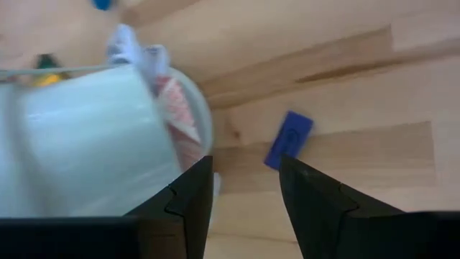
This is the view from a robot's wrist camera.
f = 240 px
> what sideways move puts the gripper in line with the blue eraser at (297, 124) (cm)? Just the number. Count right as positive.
3.9
